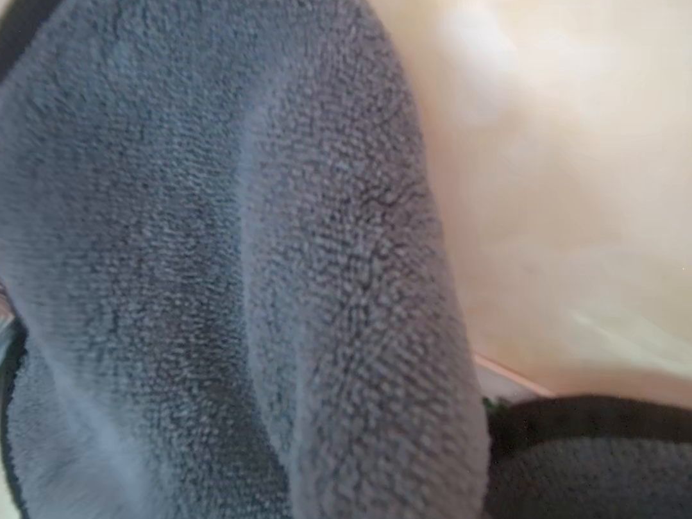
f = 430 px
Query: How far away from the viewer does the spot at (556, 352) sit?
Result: 9.2cm
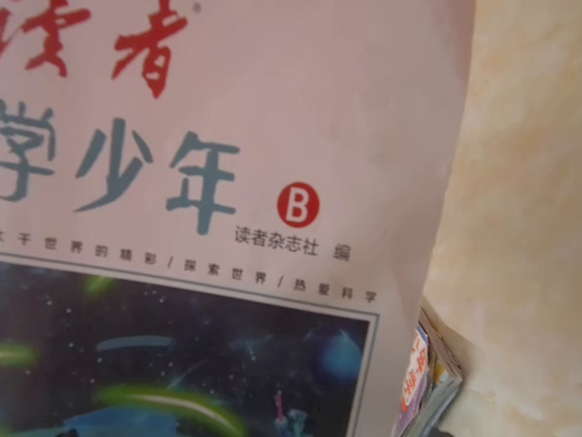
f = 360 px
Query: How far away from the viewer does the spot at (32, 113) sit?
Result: 8.4cm
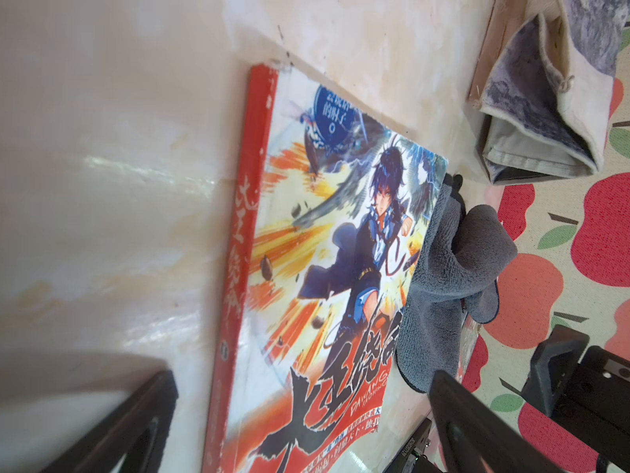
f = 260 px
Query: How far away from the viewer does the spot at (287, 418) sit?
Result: 12.8cm
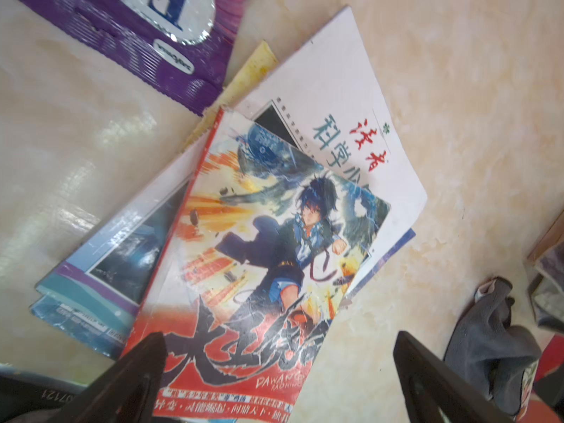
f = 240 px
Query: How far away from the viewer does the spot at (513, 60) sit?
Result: 27.9cm
